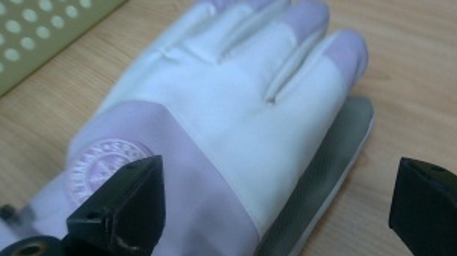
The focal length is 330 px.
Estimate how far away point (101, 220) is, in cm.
6.3
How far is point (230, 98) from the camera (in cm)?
12.9
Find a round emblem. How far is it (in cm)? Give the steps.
Location: (109, 152)
Edge pixels: (68, 186), (130, 143)
Size in the image = √((130 - 68)² + (186 - 143)²) = 75 px
Actual size ≈ 2.1 cm
Distance = focal length × actual size / size in the image = 330 × 2.1 / 75 = 9.2 cm
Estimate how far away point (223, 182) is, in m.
0.114
